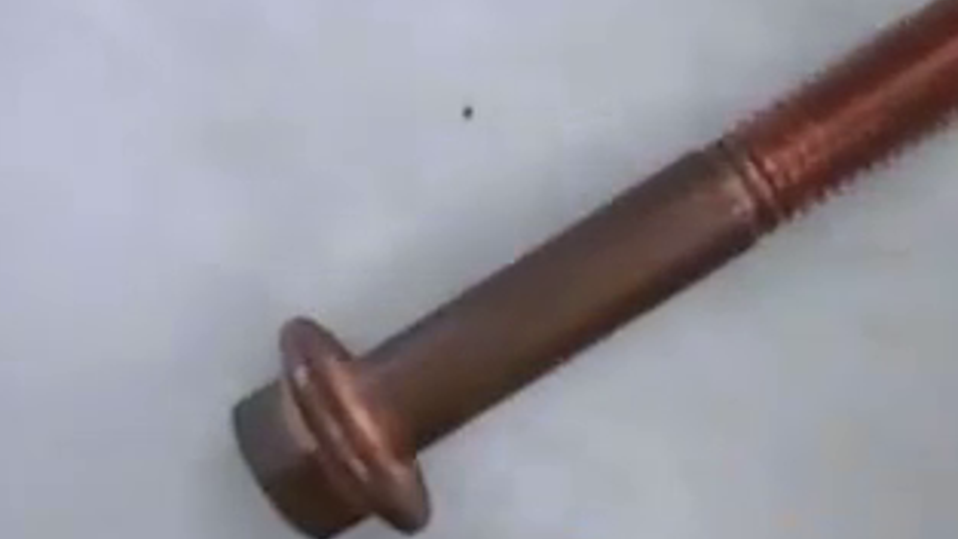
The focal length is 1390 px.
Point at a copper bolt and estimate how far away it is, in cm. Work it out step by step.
Location: (625, 252)
Endpoints: (256, 473), (953, 122)
Apparent span = √((953 - 256)² + (473 - 122)²) = 780 px
Real span ≈ 6.5 cm
Distance = focal length × real span / apparent span = 1390 × 6.5 / 780 = 11.6 cm
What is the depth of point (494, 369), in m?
0.118
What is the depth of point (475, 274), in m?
0.122
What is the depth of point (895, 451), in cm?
12.7
